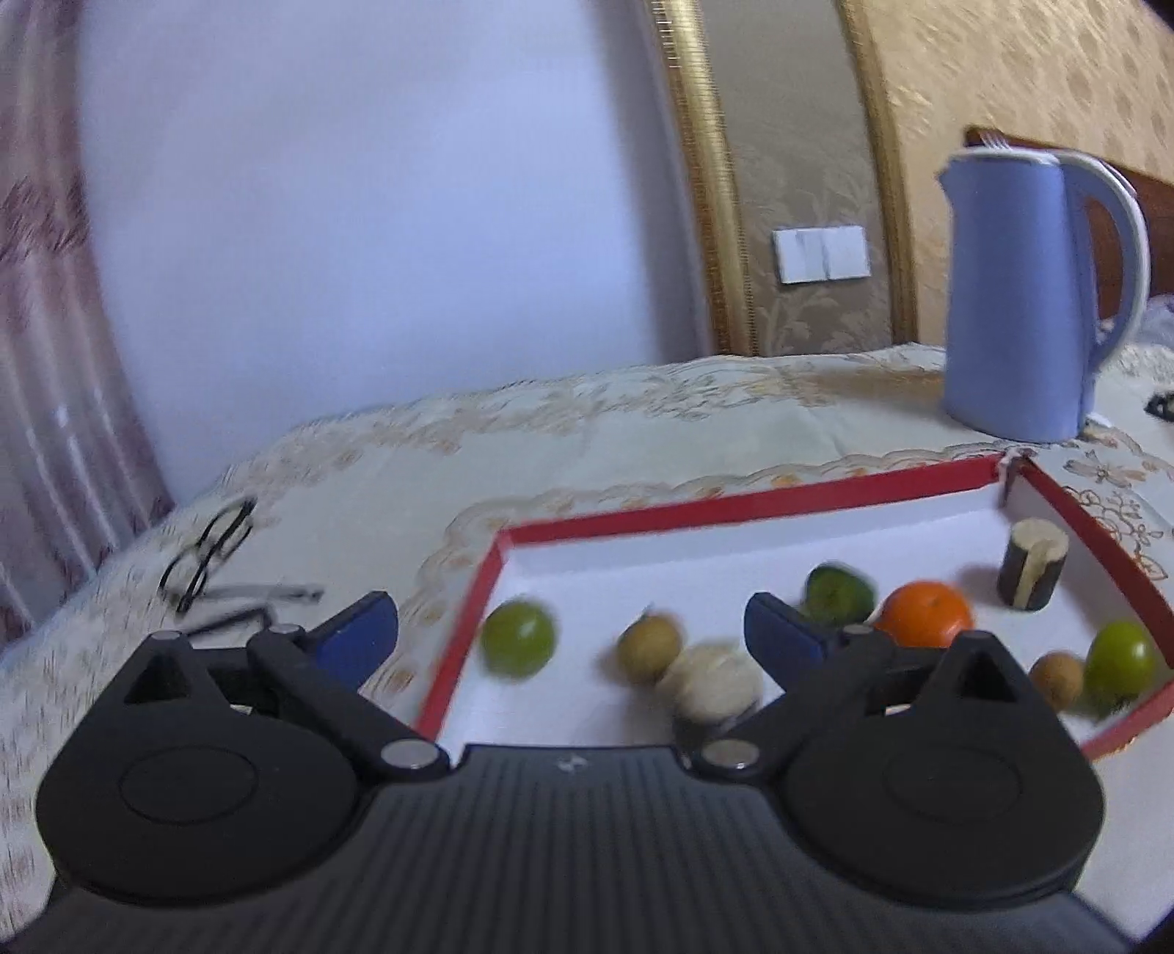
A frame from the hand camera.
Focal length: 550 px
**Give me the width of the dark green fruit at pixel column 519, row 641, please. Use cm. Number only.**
3.4

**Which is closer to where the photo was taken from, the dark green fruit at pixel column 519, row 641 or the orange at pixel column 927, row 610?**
orange

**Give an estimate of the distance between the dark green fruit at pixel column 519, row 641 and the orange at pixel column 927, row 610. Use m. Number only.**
0.171

